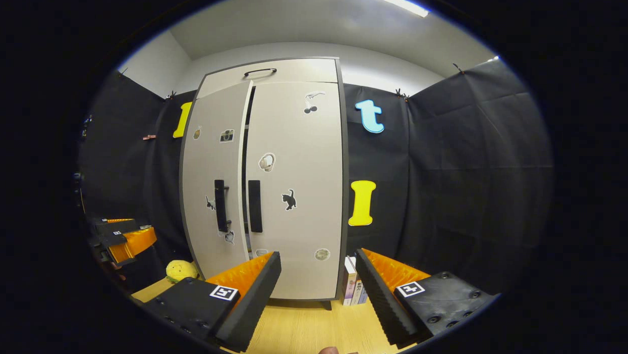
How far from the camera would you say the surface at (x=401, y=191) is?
Somewhere near 100.7 centimetres.
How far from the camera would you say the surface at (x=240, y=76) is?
Somewhere near 41.7 centimetres.
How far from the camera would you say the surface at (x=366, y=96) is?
Somewhere near 103.1 centimetres.
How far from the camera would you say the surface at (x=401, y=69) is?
Somewhere near 110.5 centimetres.
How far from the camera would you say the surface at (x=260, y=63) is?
Somewhere near 42.5 centimetres.
